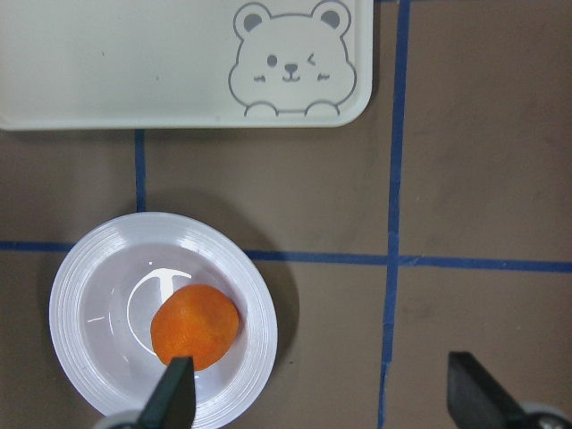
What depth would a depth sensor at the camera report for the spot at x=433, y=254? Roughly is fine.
About 39 cm

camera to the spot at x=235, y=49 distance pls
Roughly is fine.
About 38 cm

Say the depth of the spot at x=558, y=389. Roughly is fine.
About 39 cm

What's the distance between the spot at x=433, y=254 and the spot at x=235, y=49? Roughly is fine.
About 26 cm

